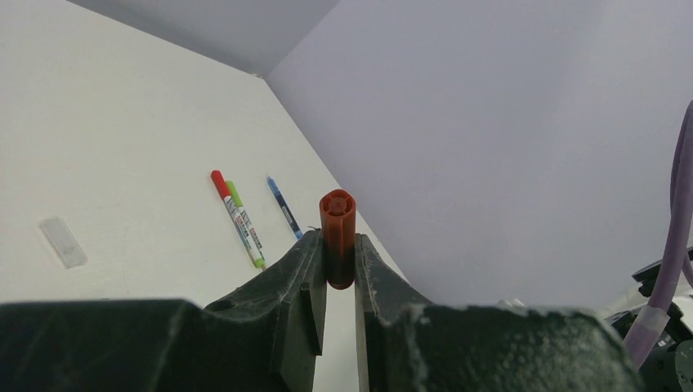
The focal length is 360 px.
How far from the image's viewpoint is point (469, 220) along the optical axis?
758mm

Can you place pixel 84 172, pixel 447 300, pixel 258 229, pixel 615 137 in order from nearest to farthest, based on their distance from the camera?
pixel 84 172
pixel 258 229
pixel 615 137
pixel 447 300

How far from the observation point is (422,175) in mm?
786

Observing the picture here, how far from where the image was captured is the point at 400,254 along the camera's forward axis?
2.660 ft

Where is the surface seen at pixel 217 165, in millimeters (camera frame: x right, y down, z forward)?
(-184, -48, 488)

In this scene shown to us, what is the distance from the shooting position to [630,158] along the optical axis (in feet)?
2.15

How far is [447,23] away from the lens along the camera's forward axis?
0.75 m

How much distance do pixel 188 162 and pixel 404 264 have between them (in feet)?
1.73

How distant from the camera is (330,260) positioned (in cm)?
13.0

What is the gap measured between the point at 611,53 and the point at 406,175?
0.45 m

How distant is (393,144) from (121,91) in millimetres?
533

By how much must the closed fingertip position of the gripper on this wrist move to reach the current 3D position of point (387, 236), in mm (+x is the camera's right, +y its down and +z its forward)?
(89, 68, 670)

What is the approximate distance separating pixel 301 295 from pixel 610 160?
0.78m

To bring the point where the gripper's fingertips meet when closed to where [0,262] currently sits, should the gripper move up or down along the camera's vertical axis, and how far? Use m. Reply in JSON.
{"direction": "down", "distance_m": 0.024}

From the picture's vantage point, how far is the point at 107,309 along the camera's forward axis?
3.4cm

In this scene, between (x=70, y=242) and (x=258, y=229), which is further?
(x=258, y=229)

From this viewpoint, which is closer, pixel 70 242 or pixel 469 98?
pixel 70 242

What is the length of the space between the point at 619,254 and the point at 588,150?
0.21 meters

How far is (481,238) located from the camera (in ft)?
2.46

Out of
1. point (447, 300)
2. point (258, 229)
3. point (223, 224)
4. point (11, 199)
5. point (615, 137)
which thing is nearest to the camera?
point (11, 199)

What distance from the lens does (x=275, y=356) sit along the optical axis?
60 mm

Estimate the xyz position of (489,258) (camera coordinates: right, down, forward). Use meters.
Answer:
(0.293, 0.124, 0.748)

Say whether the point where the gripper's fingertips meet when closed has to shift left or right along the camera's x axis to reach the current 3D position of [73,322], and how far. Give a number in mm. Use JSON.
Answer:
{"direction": "left", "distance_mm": 21}

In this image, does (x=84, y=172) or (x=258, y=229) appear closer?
(x=84, y=172)

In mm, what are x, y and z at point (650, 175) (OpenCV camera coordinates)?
(553, -44, 647)

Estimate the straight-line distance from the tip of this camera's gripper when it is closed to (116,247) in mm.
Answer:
244

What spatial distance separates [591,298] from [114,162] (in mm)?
815
